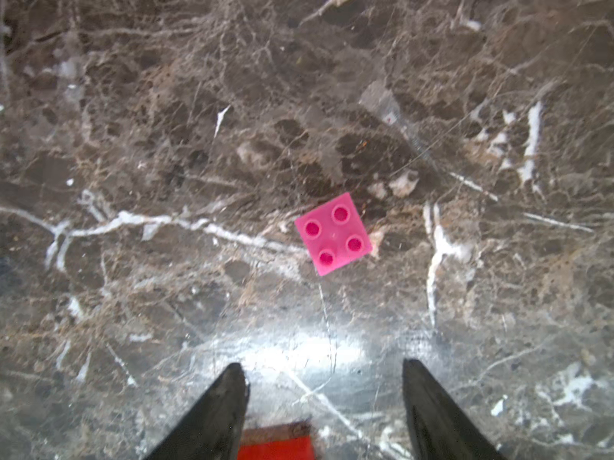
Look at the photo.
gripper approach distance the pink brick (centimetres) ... 6
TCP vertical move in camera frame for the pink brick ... up
